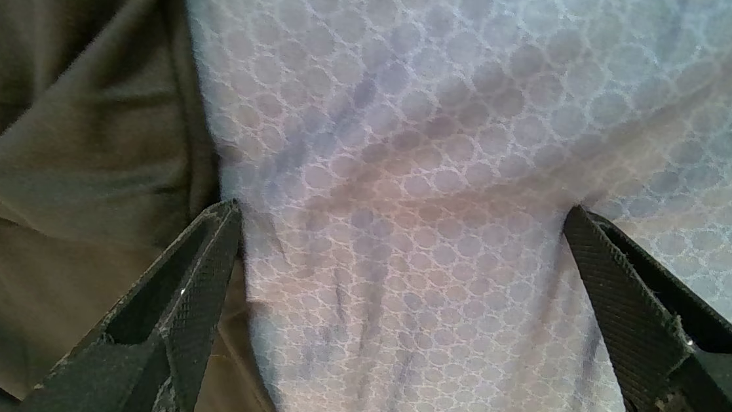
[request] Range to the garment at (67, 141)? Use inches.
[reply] About 4.1in
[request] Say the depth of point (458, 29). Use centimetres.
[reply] About 9.5cm
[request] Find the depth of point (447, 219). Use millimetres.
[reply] About 125mm
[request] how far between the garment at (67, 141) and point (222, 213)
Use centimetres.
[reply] About 4.1cm
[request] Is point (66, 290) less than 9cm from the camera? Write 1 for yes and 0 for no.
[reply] 0
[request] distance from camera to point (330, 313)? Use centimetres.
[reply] About 15.4cm
